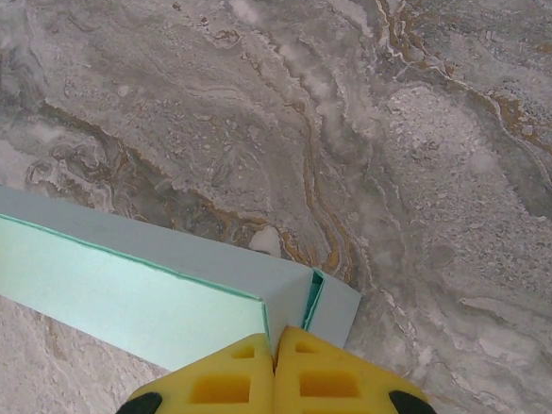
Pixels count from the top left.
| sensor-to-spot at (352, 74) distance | 23.7 cm. |
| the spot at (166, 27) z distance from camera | 30.0 cm. |
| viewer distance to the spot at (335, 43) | 24.7 cm. |
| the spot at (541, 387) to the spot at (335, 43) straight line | 22.2 cm. |
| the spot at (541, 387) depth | 16.6 cm. |
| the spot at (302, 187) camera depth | 22.7 cm. |
